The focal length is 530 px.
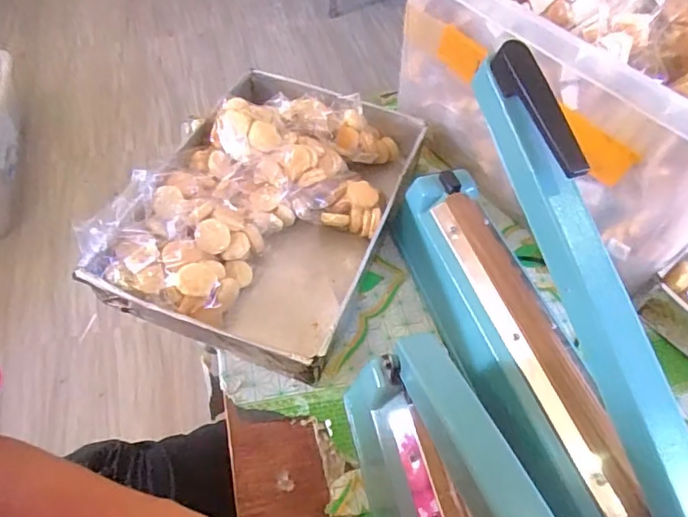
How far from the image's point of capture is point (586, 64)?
16.56 inches

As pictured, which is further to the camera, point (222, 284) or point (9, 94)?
point (9, 94)

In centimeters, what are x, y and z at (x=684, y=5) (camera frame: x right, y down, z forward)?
(31.1, -23.1, 48.3)

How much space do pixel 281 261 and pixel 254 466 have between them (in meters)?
0.210

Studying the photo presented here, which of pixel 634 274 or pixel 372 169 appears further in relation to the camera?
pixel 372 169

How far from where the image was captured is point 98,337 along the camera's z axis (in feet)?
3.947

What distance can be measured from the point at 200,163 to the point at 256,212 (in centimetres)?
8.2

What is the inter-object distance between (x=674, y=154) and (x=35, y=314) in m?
1.283

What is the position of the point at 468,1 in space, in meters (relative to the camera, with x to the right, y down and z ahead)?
(0.112, -0.232, 0.476)

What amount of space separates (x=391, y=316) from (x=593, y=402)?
0.649 ft

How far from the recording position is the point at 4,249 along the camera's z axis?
128.7 cm

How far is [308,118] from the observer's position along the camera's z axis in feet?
1.978

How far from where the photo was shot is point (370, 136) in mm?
616

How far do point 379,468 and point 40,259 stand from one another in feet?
3.766

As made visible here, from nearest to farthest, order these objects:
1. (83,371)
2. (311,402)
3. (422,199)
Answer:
(311,402)
(422,199)
(83,371)

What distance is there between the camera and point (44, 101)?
5.585 feet

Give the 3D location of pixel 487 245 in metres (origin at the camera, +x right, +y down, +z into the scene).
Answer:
(0.132, -0.012, 0.487)

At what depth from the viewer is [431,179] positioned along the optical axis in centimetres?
53.5

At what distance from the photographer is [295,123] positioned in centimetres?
60.0

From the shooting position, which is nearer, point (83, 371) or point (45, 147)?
point (83, 371)

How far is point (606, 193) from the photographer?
0.493 metres

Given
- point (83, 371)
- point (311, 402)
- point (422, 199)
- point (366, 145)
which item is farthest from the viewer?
point (83, 371)

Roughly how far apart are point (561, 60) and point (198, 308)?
1.244 feet
